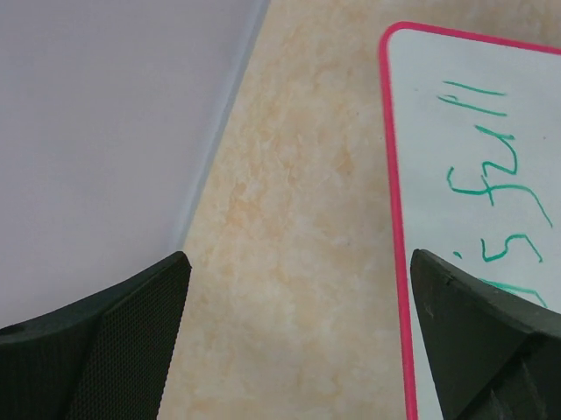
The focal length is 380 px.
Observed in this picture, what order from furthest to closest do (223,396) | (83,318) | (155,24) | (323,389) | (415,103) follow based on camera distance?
(223,396), (155,24), (323,389), (415,103), (83,318)

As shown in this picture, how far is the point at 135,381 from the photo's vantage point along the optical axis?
3.99 inches

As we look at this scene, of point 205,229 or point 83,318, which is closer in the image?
point 83,318

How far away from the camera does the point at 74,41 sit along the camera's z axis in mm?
491

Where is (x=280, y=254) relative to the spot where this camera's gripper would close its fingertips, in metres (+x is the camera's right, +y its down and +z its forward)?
(-0.008, 0.049, 0.440)

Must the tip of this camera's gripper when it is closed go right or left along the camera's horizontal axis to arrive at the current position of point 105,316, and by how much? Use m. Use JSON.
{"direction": "left", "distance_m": 0.047}

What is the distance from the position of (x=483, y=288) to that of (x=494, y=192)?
216mm

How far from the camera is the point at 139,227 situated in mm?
665

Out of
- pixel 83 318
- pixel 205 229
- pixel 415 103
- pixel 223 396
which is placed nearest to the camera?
pixel 83 318

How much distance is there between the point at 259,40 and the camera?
0.668 metres

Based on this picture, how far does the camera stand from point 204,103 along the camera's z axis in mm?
672

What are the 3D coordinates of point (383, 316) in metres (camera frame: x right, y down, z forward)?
(0.134, 0.139, 0.486)

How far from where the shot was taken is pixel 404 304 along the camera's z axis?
250 mm

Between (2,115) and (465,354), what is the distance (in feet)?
1.802

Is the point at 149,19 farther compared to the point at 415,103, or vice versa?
the point at 149,19

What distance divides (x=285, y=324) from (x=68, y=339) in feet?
1.703

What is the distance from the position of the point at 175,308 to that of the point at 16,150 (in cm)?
47.2

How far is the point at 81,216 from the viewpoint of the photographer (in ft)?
1.907

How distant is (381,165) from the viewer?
51.2 cm

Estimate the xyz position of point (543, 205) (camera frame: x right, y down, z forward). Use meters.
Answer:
(0.213, -0.004, 0.293)

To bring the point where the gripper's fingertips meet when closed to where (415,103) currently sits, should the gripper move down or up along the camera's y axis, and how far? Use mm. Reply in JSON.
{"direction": "up", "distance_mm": 98}

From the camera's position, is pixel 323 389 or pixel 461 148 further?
pixel 323 389

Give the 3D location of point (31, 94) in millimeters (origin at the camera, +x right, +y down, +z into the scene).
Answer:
(-306, -142, 478)

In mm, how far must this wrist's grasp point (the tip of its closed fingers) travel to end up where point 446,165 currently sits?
178

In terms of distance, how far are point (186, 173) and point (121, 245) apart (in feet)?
0.542

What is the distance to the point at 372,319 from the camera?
0.494 m

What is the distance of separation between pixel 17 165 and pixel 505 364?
0.571 metres
